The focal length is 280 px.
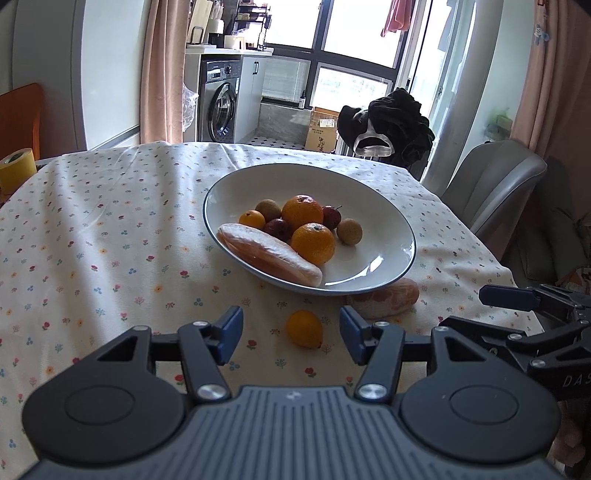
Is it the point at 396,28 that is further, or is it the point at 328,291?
the point at 396,28

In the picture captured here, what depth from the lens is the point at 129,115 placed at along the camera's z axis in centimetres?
86.7

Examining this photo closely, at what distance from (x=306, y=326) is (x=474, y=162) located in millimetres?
1214

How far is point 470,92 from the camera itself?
2.929 feet

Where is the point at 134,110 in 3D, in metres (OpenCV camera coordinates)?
(-0.643, -0.557, 0.887)

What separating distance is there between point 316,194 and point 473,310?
0.226 m

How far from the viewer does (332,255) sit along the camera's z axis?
24.1 cm

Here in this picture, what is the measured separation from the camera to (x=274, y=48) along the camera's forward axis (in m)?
2.215

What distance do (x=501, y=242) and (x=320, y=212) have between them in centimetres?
121.5

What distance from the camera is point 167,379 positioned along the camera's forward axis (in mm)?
148

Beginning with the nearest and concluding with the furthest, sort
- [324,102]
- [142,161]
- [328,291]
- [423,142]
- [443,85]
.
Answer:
[328,291] < [142,161] < [423,142] < [443,85] < [324,102]

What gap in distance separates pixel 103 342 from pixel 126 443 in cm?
14.9

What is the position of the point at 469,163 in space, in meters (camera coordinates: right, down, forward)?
(0.802, -0.374, 1.008)

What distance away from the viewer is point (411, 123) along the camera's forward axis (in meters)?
1.026

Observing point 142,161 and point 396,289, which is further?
point 142,161

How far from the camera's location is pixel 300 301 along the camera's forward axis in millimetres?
219

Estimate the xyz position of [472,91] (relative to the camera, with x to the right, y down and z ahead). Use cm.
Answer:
(80.9, -69.2, 88.3)

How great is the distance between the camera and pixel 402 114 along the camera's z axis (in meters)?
1.022

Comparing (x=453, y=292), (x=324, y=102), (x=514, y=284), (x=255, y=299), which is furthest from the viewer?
(x=324, y=102)

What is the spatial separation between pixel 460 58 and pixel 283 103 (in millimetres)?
1920

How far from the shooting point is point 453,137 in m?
1.041

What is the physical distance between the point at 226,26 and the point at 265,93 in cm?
86.6

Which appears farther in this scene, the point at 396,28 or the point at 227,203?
the point at 396,28
